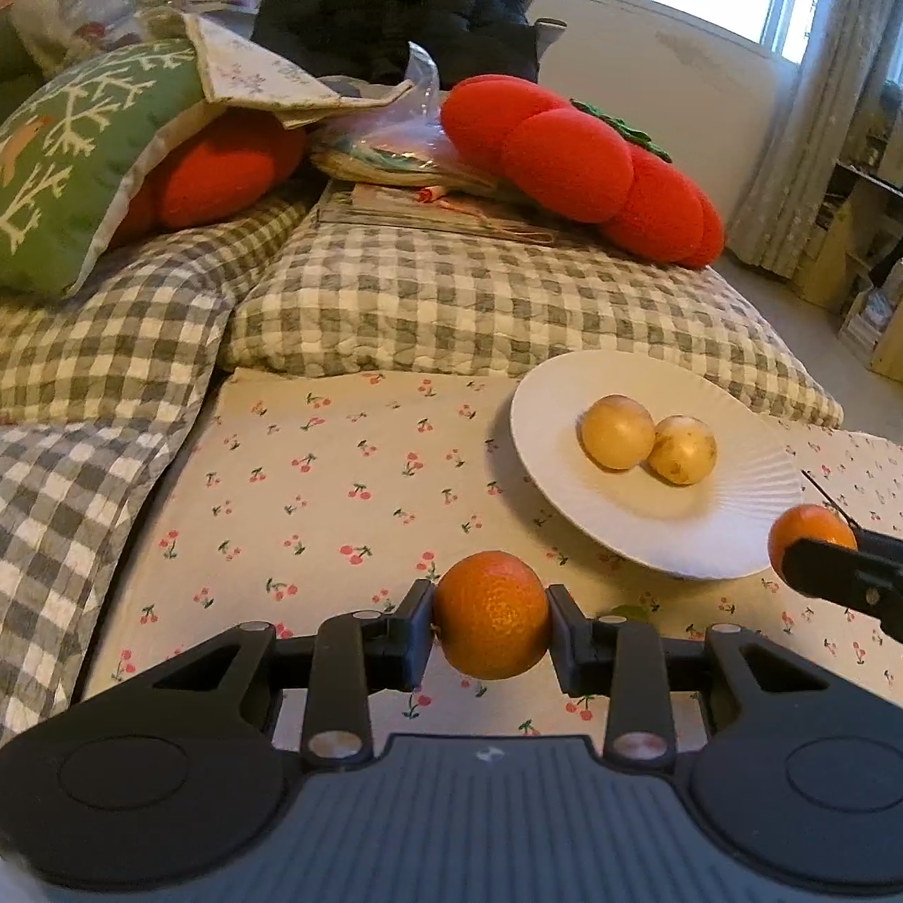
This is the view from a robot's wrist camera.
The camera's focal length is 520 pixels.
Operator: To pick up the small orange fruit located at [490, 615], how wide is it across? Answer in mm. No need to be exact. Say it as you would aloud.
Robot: Thirty millimetres
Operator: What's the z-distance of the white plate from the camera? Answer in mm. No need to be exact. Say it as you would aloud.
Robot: Three hundred fifteen millimetres
